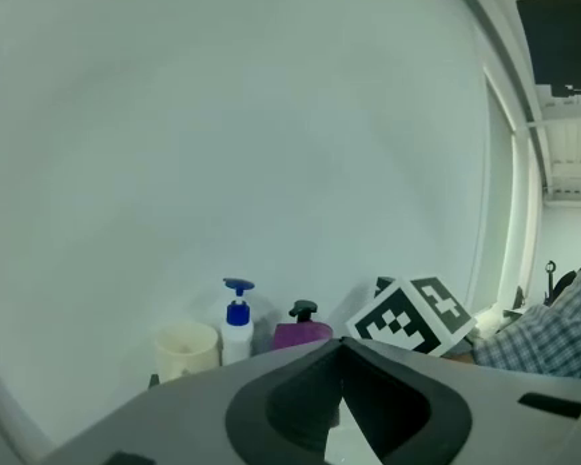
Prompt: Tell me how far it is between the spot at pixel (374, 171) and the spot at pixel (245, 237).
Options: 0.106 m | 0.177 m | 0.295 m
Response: 0.295 m

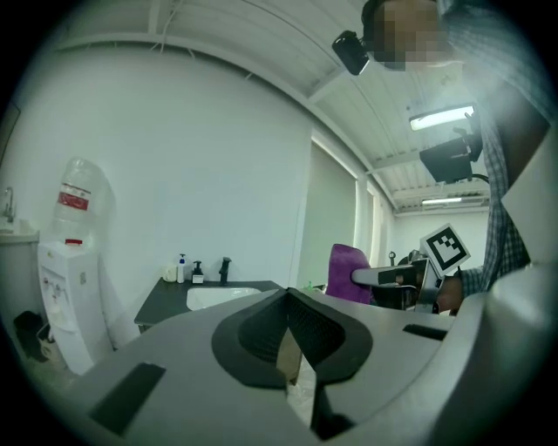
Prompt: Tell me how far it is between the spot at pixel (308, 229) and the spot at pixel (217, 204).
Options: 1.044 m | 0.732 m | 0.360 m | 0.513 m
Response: 1.044 m

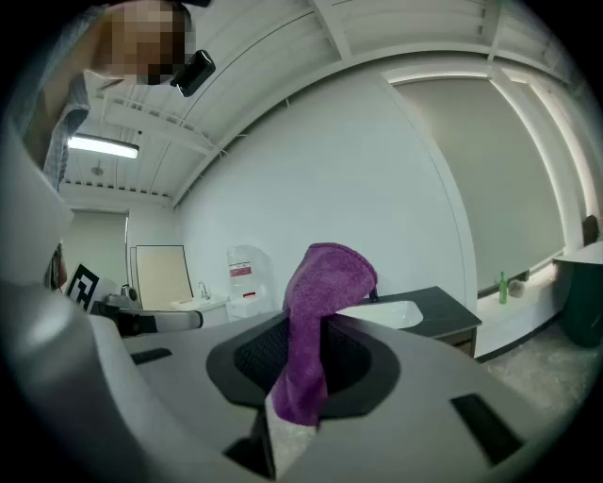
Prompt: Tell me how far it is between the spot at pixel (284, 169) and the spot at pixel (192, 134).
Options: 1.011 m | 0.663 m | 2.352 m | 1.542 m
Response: 1.542 m

